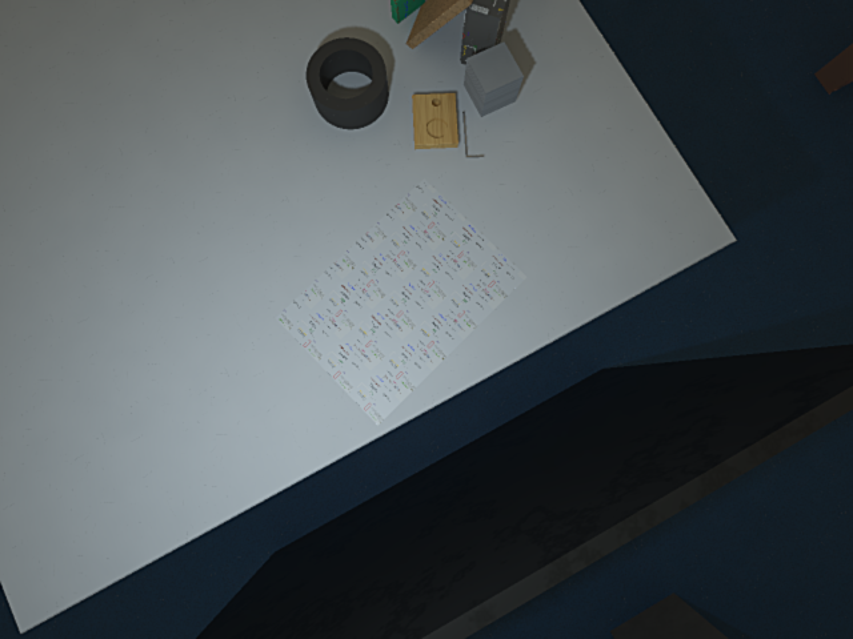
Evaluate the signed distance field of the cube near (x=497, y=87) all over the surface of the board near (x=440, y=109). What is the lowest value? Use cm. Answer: roughly 2.2 centimetres
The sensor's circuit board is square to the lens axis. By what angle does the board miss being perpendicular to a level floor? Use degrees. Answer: roughly 82 degrees
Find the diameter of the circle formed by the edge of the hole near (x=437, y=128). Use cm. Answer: roughly 3.2 centimetres
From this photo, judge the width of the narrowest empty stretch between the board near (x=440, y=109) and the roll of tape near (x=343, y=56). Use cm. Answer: roughly 3.6 centimetres
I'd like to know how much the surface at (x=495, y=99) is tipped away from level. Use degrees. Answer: roughly 90 degrees
